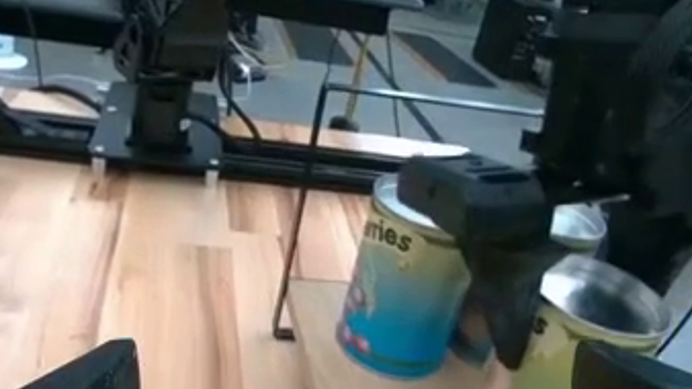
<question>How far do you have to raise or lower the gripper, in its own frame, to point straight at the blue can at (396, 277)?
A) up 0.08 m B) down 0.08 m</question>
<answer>B</answer>
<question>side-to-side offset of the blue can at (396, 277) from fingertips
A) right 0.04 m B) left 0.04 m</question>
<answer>A</answer>
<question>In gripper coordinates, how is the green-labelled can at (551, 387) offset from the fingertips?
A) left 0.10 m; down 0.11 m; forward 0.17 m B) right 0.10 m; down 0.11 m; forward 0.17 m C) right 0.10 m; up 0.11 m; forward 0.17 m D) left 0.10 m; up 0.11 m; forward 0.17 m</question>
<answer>B</answer>
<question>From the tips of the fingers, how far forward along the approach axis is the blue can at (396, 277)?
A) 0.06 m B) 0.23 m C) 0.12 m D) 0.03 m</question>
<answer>B</answer>
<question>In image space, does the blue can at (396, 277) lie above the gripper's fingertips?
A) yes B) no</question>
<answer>A</answer>
